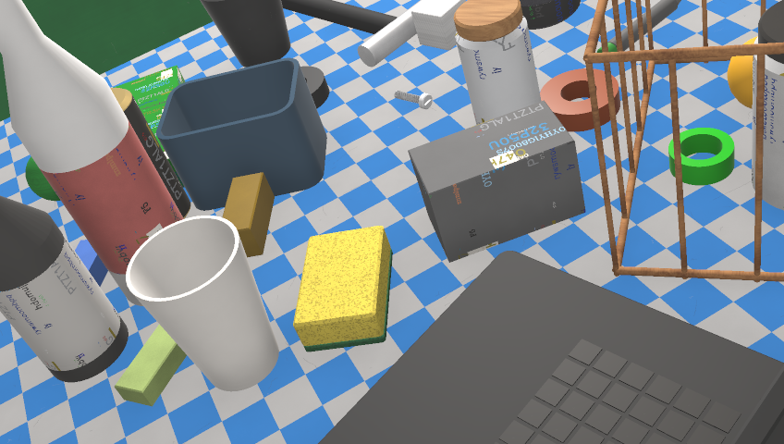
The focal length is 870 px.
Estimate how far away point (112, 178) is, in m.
0.66
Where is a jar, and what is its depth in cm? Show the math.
Position in the image: (496, 57)
Edges: (462, 64), (531, 48)
Apparent size = √((531 − 462)² + (64 − 48)²) = 71 px
Actual size ≈ 5.8 cm
Depth = focal length × actual size ÷ apparent size = 870 × 5.8 ÷ 71 = 71.1 cm
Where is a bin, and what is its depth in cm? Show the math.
Position in the image: (248, 141)
Edges: (167, 154), (319, 117)
Apparent size = √((319 − 167)² + (154 − 117)²) = 156 px
Actual size ≈ 14.5 cm
Depth = focal length × actual size ÷ apparent size = 870 × 14.5 ÷ 156 = 80.9 cm
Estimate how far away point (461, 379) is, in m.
0.58
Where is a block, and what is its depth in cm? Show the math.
Position in the image: (151, 369)
Edges: (135, 357), (169, 381)
Apparent size = √((169 − 135)² + (381 − 357)²) = 42 px
Actual size ≈ 3.3 cm
Depth = focal length × actual size ÷ apparent size = 870 × 3.3 ÷ 42 = 68.4 cm
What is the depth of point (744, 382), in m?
0.53
